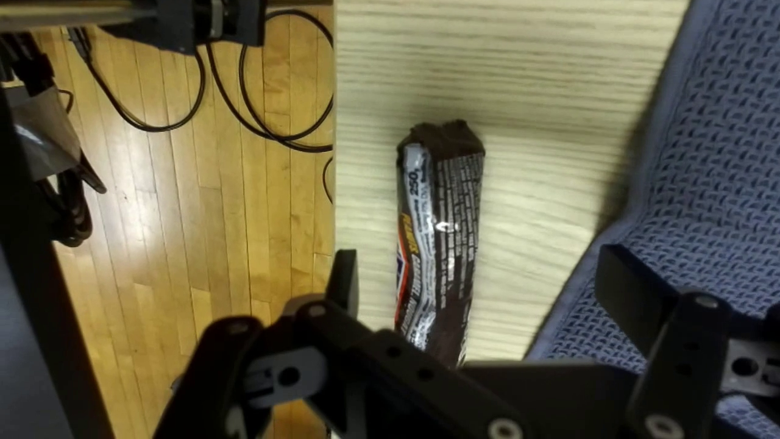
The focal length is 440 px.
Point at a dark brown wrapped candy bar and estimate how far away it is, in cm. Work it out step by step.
Pixel: (442, 213)
Edge pixels: (398, 240), (477, 245)
Size in pixels = √((477 - 398)² + (245 - 240)²) = 79 px
True size ≈ 3.1 cm
Distance from the camera = focal length · true size / size in pixels = 440 · 3.1 / 79 = 17.3 cm
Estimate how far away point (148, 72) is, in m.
1.01
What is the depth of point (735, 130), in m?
0.15
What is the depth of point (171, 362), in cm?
142.8
